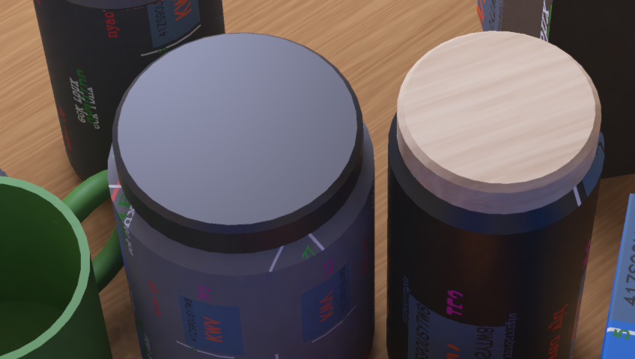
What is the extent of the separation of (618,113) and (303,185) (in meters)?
0.167

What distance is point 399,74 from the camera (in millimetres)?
789

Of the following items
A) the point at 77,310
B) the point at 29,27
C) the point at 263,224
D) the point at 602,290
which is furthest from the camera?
the point at 29,27

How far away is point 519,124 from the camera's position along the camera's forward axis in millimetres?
592

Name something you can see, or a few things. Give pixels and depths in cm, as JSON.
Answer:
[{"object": "mug", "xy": [52, 272], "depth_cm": 70.4}]

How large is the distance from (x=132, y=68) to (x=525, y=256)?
0.533 feet

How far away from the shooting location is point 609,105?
0.718 m

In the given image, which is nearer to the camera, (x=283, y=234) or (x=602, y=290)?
(x=283, y=234)

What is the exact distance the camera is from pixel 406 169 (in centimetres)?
60.4

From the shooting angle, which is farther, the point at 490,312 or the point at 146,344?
the point at 146,344

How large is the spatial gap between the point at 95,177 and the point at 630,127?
0.200 metres

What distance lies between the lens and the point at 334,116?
62.0cm

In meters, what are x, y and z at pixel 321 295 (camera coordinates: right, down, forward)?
(0.001, 0.037, 0.635)

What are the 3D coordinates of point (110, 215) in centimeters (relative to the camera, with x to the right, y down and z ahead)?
(-7.9, 1.4, 75.3)

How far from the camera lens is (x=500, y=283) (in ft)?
2.020

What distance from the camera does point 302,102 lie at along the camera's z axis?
0.623 m

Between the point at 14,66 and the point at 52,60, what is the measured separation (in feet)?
0.322

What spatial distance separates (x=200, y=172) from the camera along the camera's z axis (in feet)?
1.997
